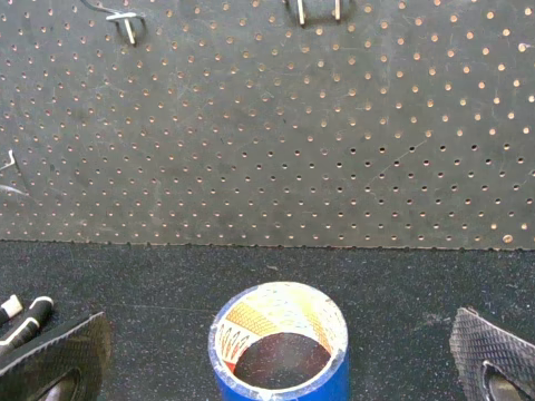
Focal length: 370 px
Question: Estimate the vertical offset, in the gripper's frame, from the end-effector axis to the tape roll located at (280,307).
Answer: 12.3 cm down.

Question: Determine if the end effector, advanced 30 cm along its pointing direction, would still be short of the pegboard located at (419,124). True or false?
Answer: False

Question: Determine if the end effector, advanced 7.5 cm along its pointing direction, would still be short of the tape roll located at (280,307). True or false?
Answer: True

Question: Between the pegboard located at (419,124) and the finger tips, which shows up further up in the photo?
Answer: The pegboard located at (419,124).

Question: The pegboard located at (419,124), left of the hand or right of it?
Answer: Right.

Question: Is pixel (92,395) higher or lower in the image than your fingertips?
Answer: Lower.

